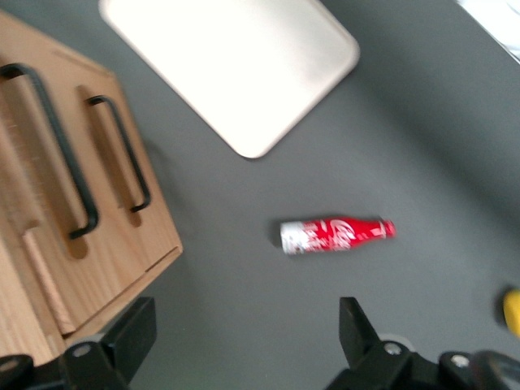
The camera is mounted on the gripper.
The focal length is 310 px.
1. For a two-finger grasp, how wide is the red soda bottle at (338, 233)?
Roughly 5.5 cm
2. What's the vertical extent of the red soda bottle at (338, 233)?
Roughly 4.8 cm
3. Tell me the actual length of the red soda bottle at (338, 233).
Roughly 19.2 cm
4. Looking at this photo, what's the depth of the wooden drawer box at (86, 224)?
Roughly 29.8 cm
